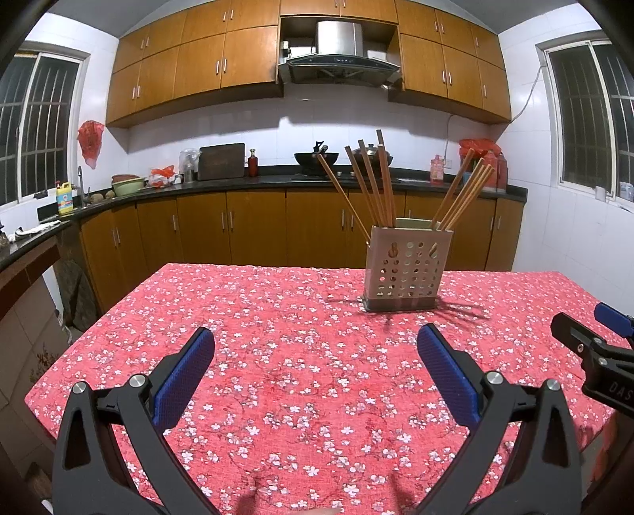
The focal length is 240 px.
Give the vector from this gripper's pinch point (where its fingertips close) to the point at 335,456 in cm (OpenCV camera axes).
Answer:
(1.7, 14.0, 3.1)

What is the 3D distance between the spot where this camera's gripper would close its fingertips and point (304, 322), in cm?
23.9

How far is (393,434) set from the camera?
17.9 centimetres

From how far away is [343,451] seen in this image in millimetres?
166

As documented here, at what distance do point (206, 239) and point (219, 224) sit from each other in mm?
144

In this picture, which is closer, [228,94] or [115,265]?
[115,265]

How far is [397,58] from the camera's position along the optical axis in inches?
52.49

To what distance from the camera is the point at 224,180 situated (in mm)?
1691

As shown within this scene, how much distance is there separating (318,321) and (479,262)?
71.16 inches

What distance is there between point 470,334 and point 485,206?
1.626 metres

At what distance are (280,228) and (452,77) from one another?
1.801m

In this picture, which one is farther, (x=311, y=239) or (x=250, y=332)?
(x=311, y=239)

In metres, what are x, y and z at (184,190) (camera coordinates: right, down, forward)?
(-0.862, -0.438, 1.396)

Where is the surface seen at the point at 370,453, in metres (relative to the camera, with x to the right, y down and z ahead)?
(0.049, 0.175, 0.162)

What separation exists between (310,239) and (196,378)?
4.786 ft

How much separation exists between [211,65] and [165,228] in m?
1.259

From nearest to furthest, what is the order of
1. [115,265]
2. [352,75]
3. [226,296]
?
[226,296], [115,265], [352,75]

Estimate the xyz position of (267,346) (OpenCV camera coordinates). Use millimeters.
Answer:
(-64, 118, 305)

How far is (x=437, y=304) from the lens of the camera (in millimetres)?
402

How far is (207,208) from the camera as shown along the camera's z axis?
144.1 cm

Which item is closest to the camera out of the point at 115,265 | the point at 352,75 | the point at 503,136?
the point at 115,265

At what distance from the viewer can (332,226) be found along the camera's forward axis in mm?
1510

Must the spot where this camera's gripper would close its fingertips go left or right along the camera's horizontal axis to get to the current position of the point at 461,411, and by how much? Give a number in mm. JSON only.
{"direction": "right", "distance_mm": 50}

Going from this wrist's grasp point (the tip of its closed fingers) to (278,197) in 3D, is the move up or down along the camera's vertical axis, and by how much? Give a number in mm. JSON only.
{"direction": "up", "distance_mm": 396}

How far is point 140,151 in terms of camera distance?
1.766m

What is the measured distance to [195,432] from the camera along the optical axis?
17.0 cm

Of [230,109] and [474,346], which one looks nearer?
[474,346]
